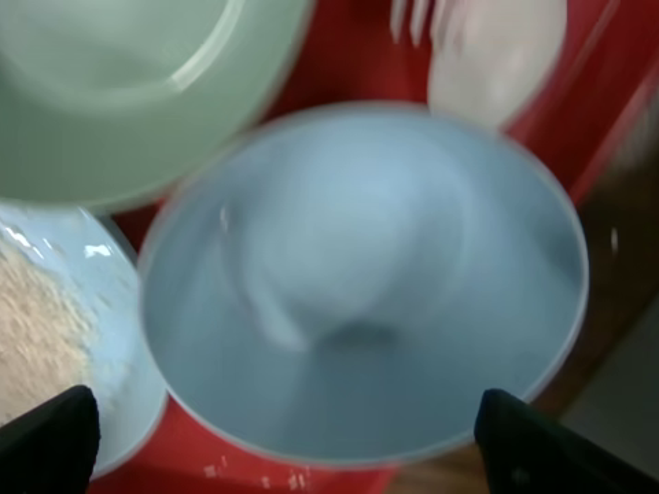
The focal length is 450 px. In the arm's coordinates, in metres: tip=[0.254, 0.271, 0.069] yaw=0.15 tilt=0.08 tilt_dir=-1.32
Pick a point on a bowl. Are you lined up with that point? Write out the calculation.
Bowl: at (363, 265)
Spot straight below the gripper: (286, 243)
Gap right in the picture ≈ 0.028 m
Gap up in the picture ≈ -0.009 m
Picture right, in the arm's axes = (cos(yaw), sin(yaw)) = (cos(0.15), sin(0.15)) = (0.989, 0.149)
Picture up, in the arm's axes = (-sin(yaw), cos(yaw)) = (-0.149, 0.989)
Move = gap right × picture right + gap up × picture up = 0.028 × (0.989, 0.149) + (-0.009) × (-0.149, 0.989) = (0.029, -0.005) m
Target = tip + move = (0.254, 0.271) + (0.029, -0.005) = (0.283, 0.266) m
Length of the move = √(0.029² + (-0.005)²) = 0.029 m
Lined up (within 0.02 m)? 0.029 ≥ 0.02, so no
